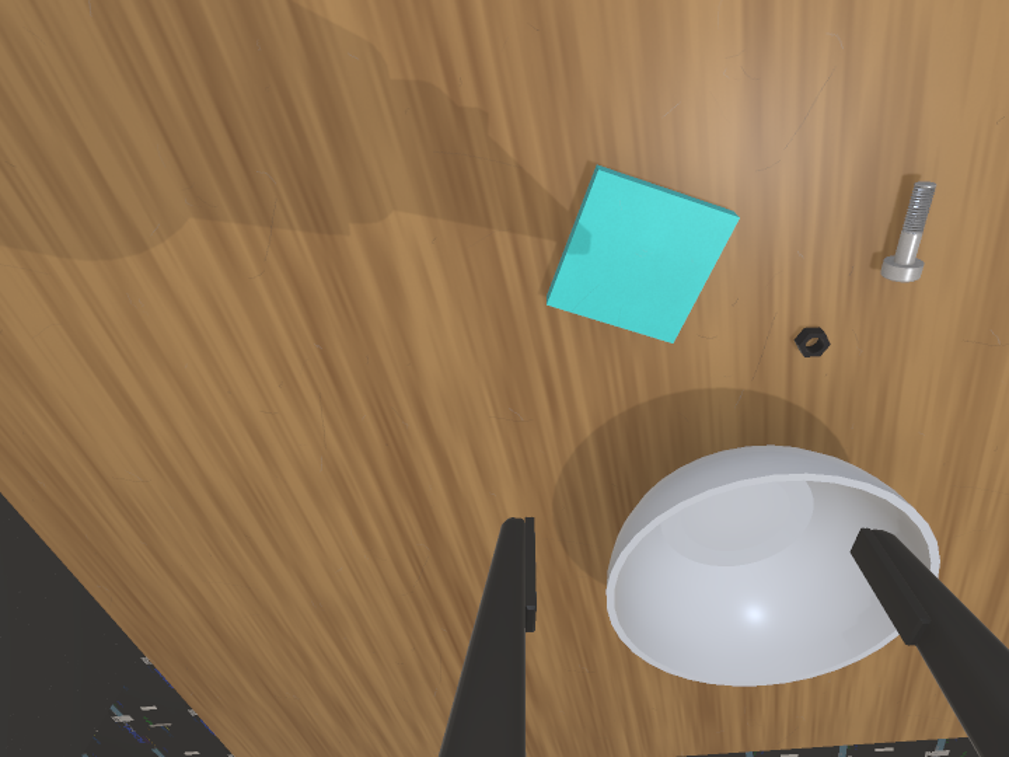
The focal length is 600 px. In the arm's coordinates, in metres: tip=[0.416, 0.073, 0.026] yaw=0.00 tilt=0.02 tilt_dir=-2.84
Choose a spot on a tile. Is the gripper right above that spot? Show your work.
Tile: at (639, 254)
Spot straight below the gripper: (621, 289)
Gap right in the picture ≈ 0.005 m
Gap up in the picture ≈ 0.012 m
Picture right, in the arm's axes = (cos(yaw), sin(yaw)) = (cos(0.00), sin(0.00)) = (1.000, 0.000)
Picture up, in the arm's axes = (-sin(yaw), cos(yaw)) = (0.000, 1.000)
Move = gap right * picture right + gap up * picture up = 0.005 * (1.000, 0.000) + 0.012 * (0.000, 1.000) = (0.005, 0.012) m
New position = tip + move = (0.416, 0.073) + (0.005, 0.012) = (0.421, 0.085) m
Length of the move = sqrt(0.005^2 + 0.012^2) = 0.013 m
Lined up (within 0.02 m)? 0.013 < 0.02, so yes
